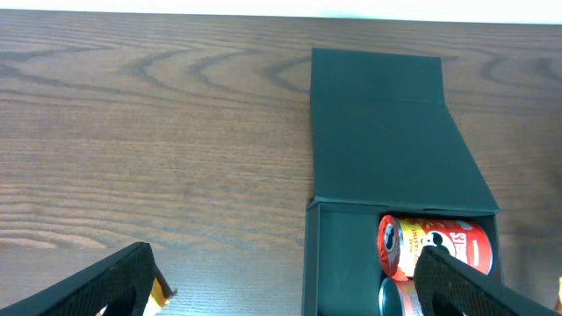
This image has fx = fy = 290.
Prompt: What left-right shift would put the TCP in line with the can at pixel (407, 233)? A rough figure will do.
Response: right 13 centimeters

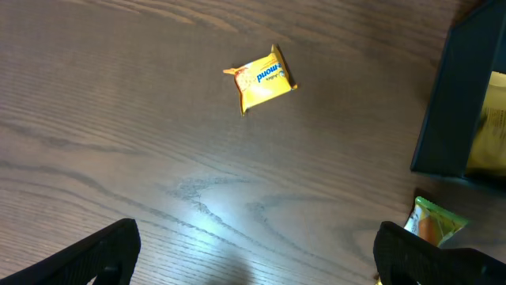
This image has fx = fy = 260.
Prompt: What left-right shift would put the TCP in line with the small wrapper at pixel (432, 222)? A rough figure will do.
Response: right 19 centimeters

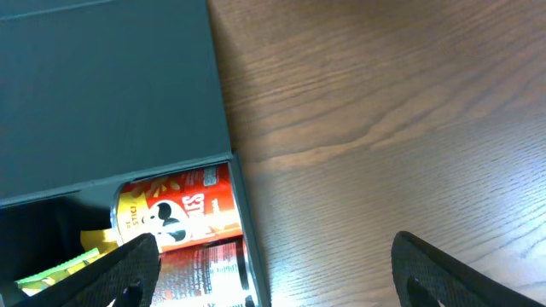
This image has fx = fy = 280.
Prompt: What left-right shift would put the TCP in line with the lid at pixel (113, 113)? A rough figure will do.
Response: left 13 centimeters

